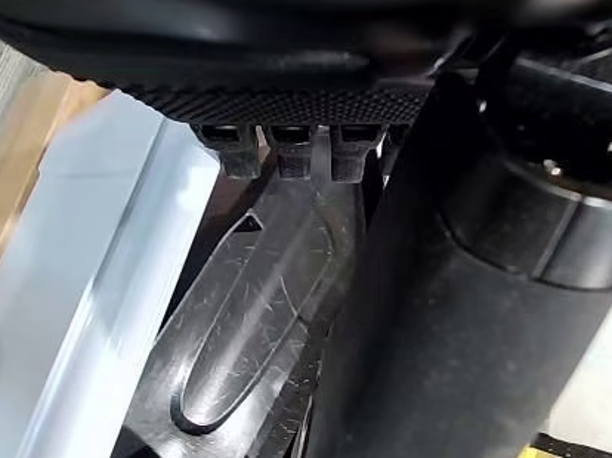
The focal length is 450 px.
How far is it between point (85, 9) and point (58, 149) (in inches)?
15.00

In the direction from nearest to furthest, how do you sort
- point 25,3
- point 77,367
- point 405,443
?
point 25,3 → point 405,443 → point 77,367

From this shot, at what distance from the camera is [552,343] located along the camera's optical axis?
0.206 feet

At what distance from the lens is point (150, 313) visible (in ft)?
0.62

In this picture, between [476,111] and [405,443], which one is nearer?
[476,111]

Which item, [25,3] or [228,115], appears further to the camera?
[228,115]

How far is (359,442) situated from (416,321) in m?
0.03

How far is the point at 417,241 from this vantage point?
0.07m

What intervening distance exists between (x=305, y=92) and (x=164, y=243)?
0.14m

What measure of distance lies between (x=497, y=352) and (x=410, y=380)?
0.049 ft

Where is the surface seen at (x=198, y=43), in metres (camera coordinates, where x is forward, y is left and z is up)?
(0.056, 0.013, 0.023)

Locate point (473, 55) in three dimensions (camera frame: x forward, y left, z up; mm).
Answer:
(58, -23, 23)

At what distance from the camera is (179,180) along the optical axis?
200mm

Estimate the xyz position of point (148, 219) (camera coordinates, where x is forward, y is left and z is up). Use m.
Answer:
(0.203, 0.069, 0.004)

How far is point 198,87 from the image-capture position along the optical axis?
0.232 ft

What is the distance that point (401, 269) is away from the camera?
0.07 m

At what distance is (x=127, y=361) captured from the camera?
187 mm

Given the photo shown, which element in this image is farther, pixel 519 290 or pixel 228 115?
pixel 228 115

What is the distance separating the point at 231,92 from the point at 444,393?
0.06m

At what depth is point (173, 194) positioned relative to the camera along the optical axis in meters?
0.20

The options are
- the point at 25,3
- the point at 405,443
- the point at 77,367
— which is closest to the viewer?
the point at 25,3

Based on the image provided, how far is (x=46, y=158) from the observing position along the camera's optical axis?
0.41m

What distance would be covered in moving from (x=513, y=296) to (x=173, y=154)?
0.593ft
